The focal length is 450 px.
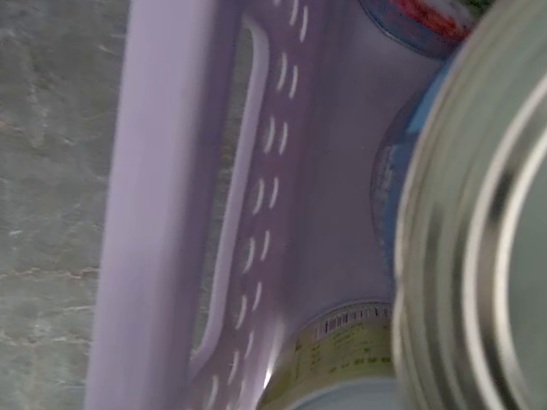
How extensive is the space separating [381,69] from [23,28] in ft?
0.361

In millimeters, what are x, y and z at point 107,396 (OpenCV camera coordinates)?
(-26, 30, 83)

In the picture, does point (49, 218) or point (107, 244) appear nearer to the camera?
point (107, 244)

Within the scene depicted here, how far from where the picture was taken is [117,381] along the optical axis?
0.083 meters

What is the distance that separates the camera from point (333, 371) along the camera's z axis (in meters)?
0.109

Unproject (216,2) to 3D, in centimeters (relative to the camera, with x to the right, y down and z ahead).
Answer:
(-0.7, -2.8, 7.7)

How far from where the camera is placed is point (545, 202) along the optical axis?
0.155 feet

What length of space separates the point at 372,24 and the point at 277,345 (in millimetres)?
107

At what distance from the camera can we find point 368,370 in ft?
0.339

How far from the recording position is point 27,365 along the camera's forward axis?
7.29 inches

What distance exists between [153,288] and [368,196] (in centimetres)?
9.4

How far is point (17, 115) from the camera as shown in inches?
6.93

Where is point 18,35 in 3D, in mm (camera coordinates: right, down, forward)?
(-73, -47, 173)

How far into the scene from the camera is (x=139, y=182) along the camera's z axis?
7.9cm

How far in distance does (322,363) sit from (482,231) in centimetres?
7.9

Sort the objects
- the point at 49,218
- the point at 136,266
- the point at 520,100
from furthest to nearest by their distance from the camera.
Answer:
the point at 49,218 > the point at 136,266 > the point at 520,100

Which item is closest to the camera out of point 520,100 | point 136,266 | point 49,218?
point 520,100

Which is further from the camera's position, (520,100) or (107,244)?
(107,244)

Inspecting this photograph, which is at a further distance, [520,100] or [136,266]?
[136,266]

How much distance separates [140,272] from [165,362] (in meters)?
0.015

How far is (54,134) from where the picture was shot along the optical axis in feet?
0.573

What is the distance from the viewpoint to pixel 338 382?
0.101 metres

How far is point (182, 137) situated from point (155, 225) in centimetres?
1.4
